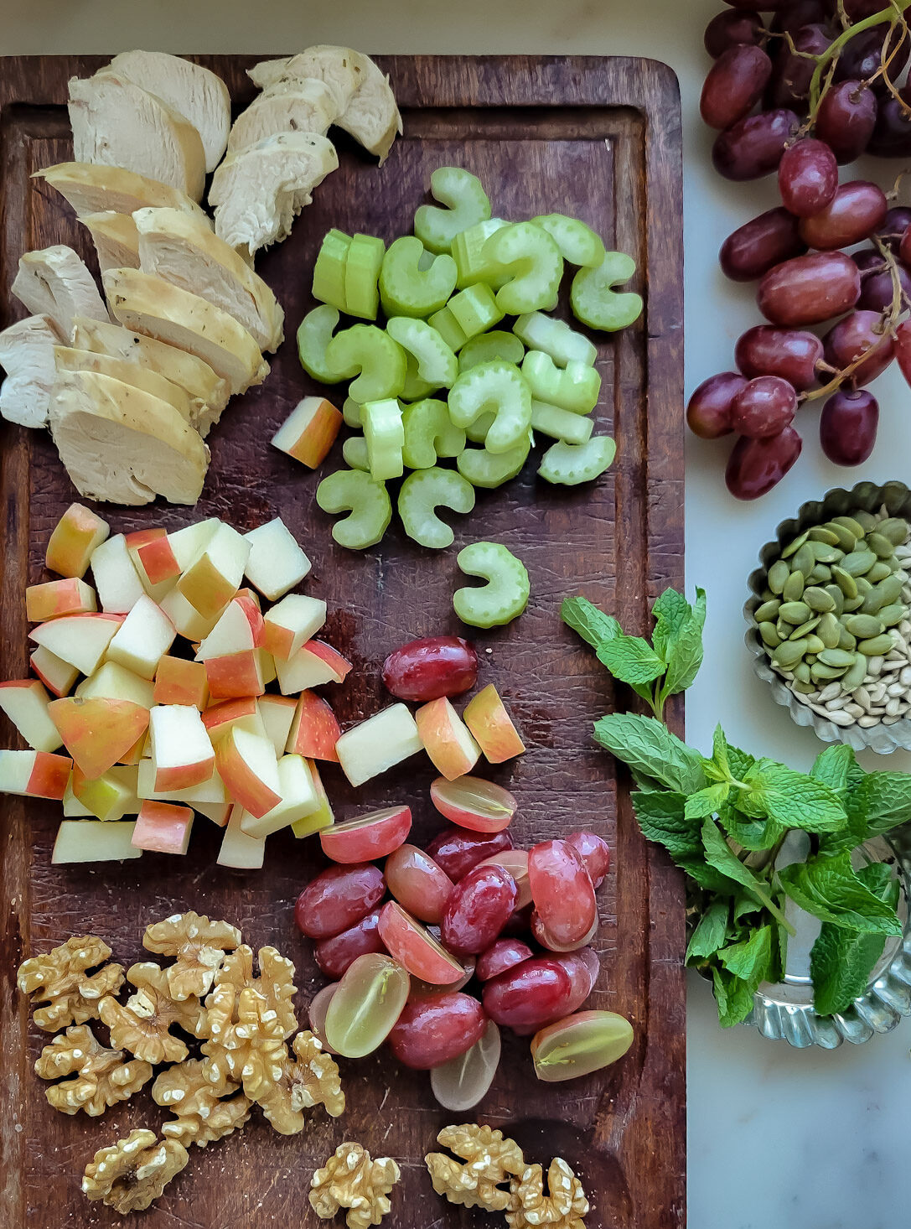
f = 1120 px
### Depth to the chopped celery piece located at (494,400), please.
308 millimeters.

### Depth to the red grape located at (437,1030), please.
298 millimeters.

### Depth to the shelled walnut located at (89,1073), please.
306 millimeters.

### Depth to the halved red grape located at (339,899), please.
307 millimeters.

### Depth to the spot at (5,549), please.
324 millimeters.

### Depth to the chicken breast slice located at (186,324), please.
295 millimeters.

